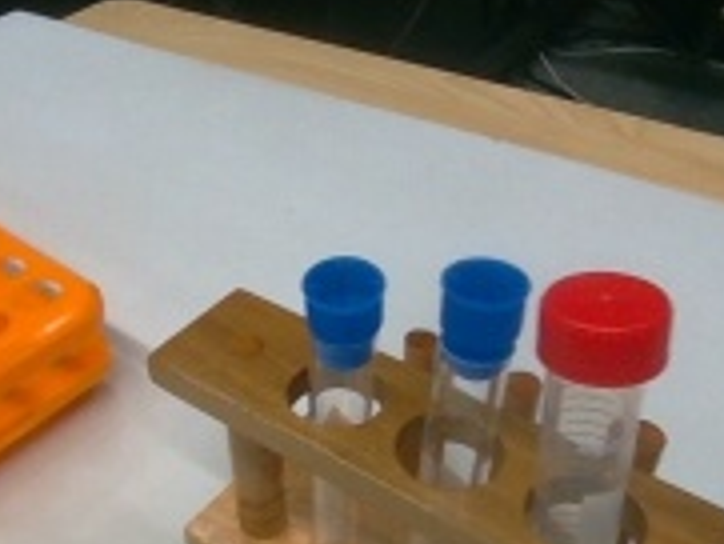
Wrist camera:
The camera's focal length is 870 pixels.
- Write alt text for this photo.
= A wooden rack holding clear tubes with blue and red caps stands on a white surface, with part of an orange rack at the left.
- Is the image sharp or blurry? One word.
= Blurry
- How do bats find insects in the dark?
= Many bats use echolocation, making high-pitched calls and listening for the echoes.
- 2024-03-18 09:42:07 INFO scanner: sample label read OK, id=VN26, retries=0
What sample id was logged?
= The logged sample id was VN26.
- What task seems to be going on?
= Capped tubes seem to be being handled or arranged in a rack on a table.
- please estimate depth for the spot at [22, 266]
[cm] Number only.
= 30.7
